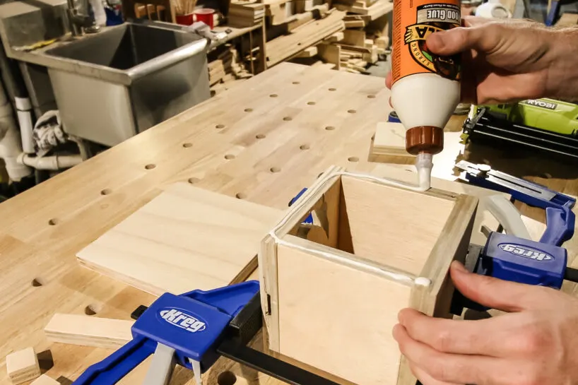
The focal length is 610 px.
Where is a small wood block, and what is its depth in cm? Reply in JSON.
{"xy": [88, 330], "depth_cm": 58.5}
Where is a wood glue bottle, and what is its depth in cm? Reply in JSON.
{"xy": [414, 56], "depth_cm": 57.6}
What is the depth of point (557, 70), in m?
0.732
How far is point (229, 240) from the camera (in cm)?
70.6
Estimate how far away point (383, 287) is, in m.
0.475
